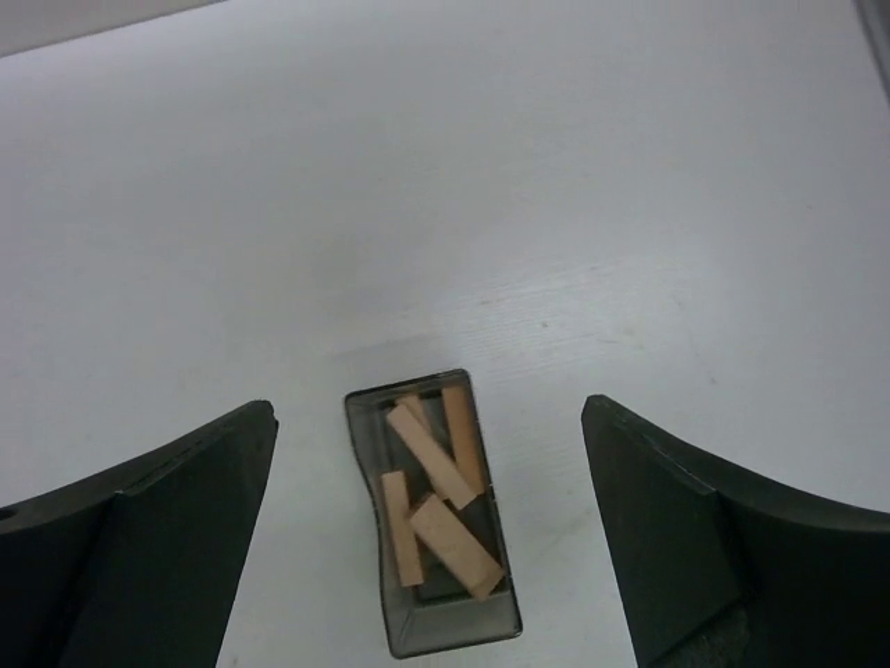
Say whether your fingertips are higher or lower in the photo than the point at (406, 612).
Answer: Higher.
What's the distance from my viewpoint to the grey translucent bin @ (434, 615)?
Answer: Around 37.3 cm.
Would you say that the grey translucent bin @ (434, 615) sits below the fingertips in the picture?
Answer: Yes.
